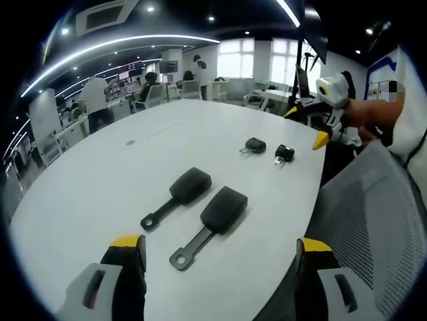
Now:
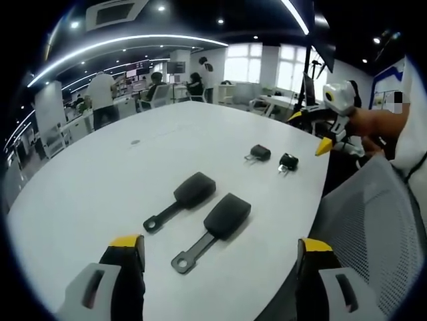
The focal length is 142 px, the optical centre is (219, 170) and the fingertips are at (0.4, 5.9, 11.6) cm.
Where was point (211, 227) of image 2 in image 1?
[208, 222]
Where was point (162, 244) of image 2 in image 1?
[159, 241]
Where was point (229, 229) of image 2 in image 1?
[226, 224]
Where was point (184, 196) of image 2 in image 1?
[180, 192]
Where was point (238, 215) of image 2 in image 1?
[235, 209]
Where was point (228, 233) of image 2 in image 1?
[225, 228]
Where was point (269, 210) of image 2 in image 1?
[266, 202]
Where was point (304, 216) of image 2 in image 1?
[303, 207]
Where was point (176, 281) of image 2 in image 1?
[175, 278]
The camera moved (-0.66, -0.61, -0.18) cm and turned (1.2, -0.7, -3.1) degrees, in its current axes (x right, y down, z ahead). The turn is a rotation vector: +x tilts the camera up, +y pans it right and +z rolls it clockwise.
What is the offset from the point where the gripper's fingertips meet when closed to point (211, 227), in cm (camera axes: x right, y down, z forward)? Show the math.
In image 1: (208, 222)
Lens distortion: small
Corrected for the turn = (208, 222) rotated by (-1.2, 0.7, 3.1) degrees = (207, 225)
Parallax in x = 207 − 211 = -4 px, too small to triangulate
Depth by eye ≈ 20.1 cm
Right of the camera ≈ -1.2 cm
Down from the camera ≈ 8.7 cm
Offset = (right, down, depth) − fingertips = (-1.2, 8.7, 20.1) − (0.4, 5.9, 11.6) = (-1.6, 2.8, 8.5) cm
If I closed now, would that point be between the fingertips? no
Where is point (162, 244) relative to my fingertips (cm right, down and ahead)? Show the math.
In image 1: (159, 241)
Lens distortion: too large to triangulate
Depth by eye ≈ 18.8 cm
Right of the camera ≈ -8.9 cm
Down from the camera ≈ 11.7 cm
Offset = (right, down, depth) − fingertips = (-8.9, 11.7, 18.8) − (0.4, 5.9, 11.6) = (-9.3, 5.8, 7.2) cm
If I closed now, would that point be between the fingertips? no
